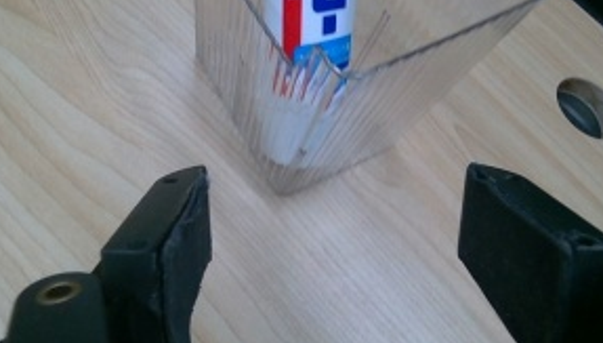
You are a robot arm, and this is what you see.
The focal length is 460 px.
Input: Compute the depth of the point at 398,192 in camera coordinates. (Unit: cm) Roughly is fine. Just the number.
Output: 24
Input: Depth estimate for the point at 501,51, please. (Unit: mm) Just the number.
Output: 311
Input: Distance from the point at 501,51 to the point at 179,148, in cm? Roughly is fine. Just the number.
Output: 23
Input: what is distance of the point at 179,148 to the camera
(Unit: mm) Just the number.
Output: 226
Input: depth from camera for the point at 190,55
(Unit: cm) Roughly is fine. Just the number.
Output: 25
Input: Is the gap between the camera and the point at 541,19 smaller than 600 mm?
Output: Yep
